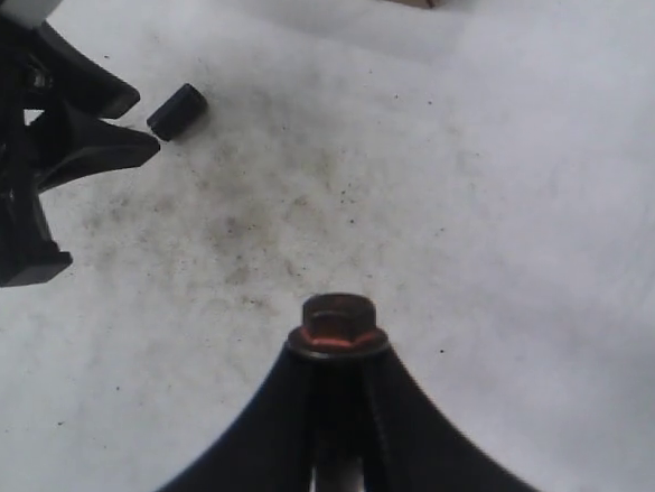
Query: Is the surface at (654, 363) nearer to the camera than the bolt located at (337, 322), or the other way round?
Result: the bolt located at (337, 322)
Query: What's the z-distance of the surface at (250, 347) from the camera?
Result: 309 mm
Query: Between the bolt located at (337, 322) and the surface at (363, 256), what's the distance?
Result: 184 mm
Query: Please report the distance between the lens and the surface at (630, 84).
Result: 251 mm
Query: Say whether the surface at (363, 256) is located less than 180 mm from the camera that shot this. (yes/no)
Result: no
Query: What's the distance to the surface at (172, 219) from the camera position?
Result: 335 mm
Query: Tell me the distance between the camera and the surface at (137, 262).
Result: 341 mm
